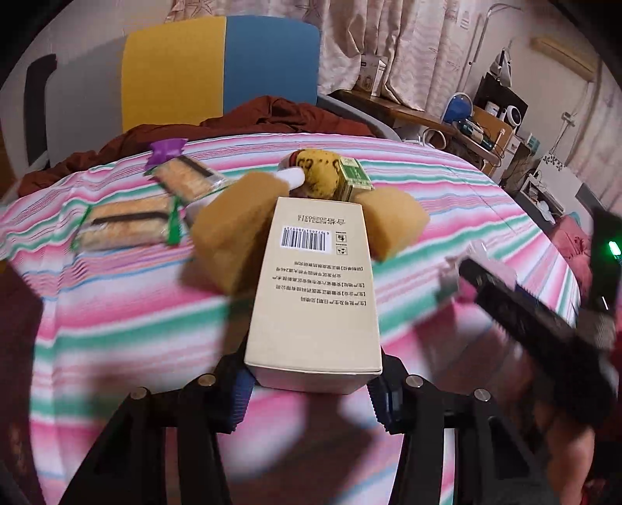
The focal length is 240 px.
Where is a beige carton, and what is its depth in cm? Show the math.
Location: (314, 287)
Opposite edges: (256, 291), (375, 302)
Size in the image = sqrt((375 - 256)^2 + (302 - 291)^2) = 120 px
True size ≈ 5.0 cm
Distance from the camera = focal length * true size / size in the image = 240 * 5.0 / 120 = 10.0 cm
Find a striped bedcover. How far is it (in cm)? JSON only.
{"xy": [117, 310], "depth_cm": 12.3}
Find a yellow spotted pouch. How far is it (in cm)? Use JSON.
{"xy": [319, 171], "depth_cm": 21.0}
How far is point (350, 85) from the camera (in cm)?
89.4
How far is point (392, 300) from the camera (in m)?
0.172
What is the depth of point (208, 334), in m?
0.131
